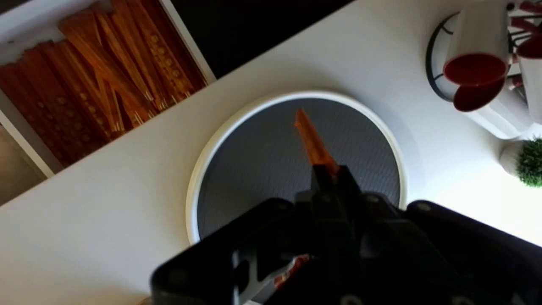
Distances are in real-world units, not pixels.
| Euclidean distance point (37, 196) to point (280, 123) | 41.1 cm |
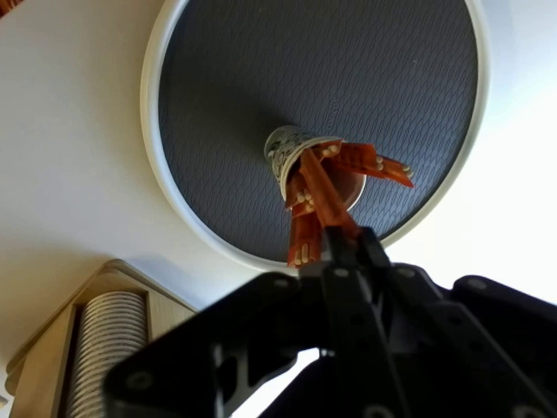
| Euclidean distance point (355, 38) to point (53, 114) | 35.3 cm |
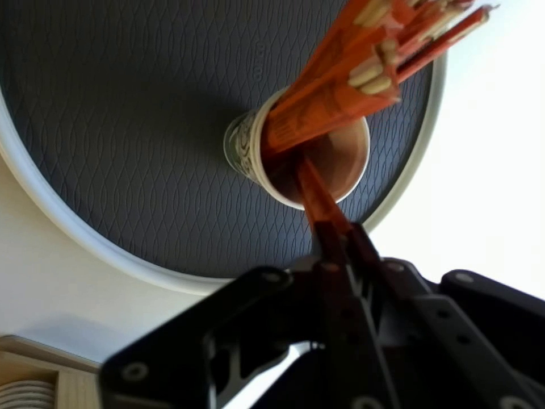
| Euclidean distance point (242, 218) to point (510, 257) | 44.8 cm |
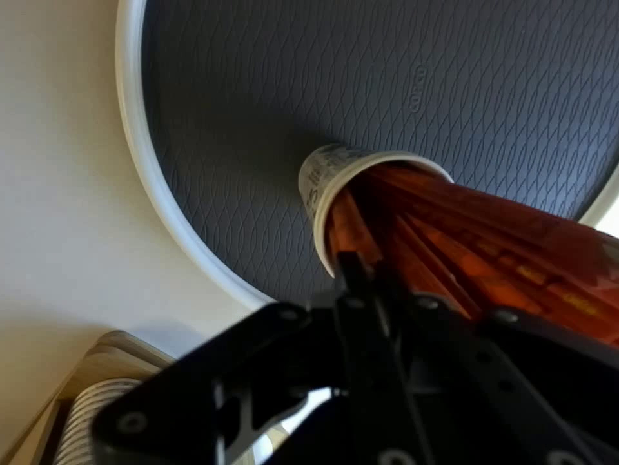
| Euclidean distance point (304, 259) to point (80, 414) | 21.9 cm |
